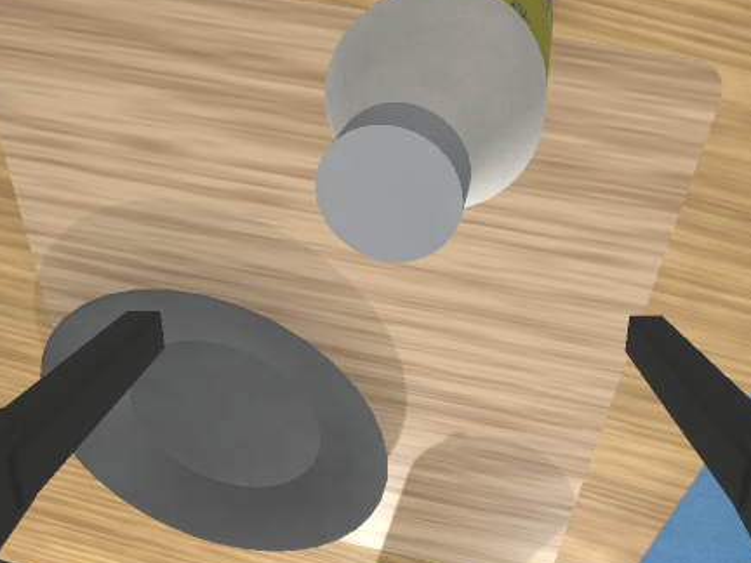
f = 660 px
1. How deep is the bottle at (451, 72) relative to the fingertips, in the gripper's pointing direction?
1.2 cm
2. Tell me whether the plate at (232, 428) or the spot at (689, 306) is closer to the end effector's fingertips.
The spot at (689, 306)
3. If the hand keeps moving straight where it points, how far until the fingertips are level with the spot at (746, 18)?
13.3 cm
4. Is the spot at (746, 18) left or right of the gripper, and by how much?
Right: 13.2 cm
